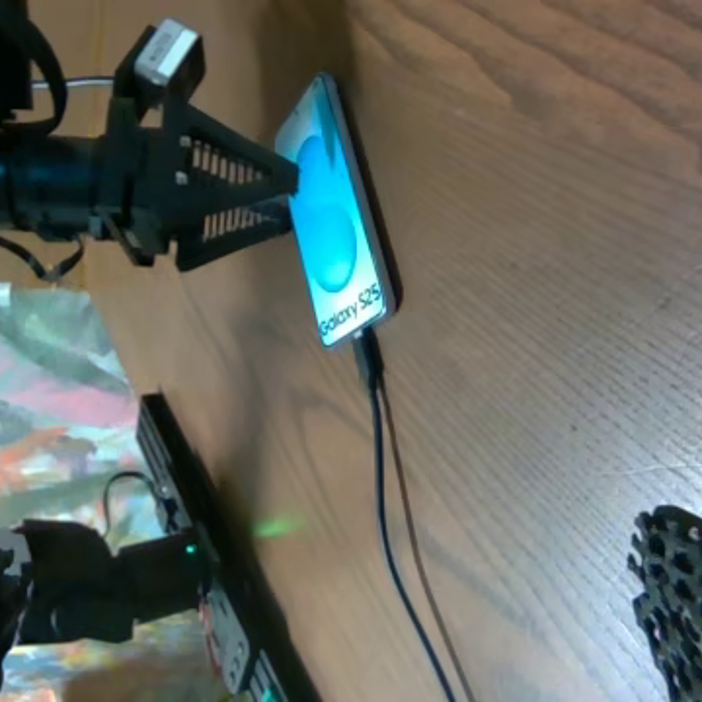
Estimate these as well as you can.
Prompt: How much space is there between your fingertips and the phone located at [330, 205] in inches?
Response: 10.9 inches

